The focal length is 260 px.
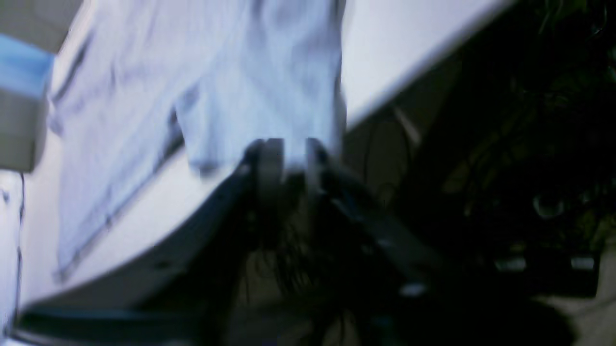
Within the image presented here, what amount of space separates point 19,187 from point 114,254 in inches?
23.02

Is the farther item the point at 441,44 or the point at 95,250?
the point at 95,250

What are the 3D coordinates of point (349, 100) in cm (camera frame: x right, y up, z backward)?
(3.0, 5.4, -19.4)

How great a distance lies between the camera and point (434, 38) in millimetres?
172

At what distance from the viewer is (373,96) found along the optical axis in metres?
0.186

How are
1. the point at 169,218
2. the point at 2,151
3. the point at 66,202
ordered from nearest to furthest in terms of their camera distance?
the point at 169,218 < the point at 66,202 < the point at 2,151

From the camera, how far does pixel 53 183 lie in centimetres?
51.9

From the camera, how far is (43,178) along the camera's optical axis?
56.2 cm

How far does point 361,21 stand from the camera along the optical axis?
0.205 meters

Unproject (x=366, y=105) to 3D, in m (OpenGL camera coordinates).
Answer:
(0.041, 0.048, -0.187)

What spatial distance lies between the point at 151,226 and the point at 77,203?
23.9 centimetres

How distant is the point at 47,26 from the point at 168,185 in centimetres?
70.9

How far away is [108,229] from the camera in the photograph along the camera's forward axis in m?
0.361

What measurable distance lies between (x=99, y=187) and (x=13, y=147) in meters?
0.526

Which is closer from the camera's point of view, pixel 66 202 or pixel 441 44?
pixel 441 44

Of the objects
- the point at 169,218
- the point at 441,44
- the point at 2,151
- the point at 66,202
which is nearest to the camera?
the point at 441,44

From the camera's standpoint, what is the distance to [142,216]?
32.0 centimetres

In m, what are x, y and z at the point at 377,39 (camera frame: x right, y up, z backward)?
(0.051, 0.099, -0.195)

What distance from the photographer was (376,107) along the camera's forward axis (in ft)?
0.599

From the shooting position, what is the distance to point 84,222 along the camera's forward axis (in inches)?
15.94

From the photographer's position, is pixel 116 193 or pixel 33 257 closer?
pixel 116 193

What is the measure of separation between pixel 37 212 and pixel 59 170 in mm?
114

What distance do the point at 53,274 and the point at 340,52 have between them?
1.893 ft
